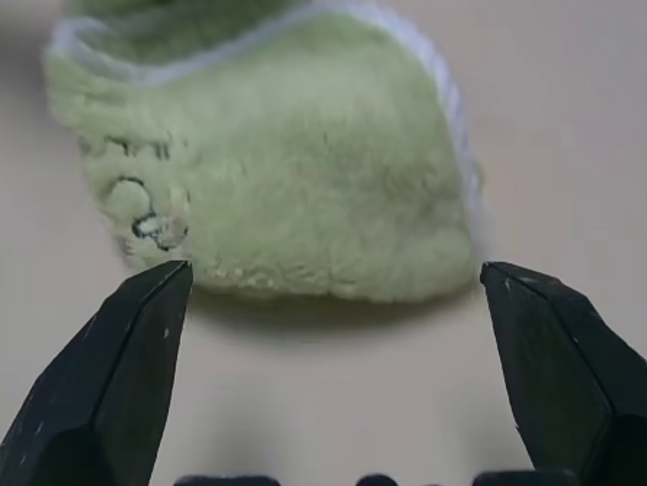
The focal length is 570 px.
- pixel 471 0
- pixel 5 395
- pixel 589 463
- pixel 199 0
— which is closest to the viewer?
pixel 589 463

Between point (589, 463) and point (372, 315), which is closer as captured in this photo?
point (589, 463)

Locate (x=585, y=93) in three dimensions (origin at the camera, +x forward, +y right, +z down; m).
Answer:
(0.341, 0.150, -0.086)

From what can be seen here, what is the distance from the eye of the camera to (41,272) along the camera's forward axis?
189mm

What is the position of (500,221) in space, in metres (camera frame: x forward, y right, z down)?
(0.250, 0.075, -0.009)

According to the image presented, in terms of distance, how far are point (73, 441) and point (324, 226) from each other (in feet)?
0.406

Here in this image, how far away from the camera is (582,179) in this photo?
0.932 feet

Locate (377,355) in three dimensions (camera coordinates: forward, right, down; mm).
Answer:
(187, 17, 36)

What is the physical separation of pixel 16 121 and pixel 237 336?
14.0 cm

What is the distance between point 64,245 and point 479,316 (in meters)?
0.149

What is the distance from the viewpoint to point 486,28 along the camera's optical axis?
1.220 ft

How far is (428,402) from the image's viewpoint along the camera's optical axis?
181mm

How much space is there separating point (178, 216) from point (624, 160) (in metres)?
0.234

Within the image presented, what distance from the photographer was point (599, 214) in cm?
26.9

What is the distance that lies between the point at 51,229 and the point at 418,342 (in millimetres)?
135

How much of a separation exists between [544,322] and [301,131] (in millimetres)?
110

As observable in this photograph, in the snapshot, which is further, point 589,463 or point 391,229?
point 391,229

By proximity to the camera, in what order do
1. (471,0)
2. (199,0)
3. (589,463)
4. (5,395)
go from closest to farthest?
(589,463) < (5,395) < (199,0) < (471,0)

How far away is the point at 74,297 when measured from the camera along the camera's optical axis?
18.5 cm

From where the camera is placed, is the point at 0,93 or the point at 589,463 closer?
the point at 589,463

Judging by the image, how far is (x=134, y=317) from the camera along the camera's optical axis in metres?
0.094

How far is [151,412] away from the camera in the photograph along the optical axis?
0.321ft

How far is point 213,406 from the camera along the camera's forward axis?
0.166 meters
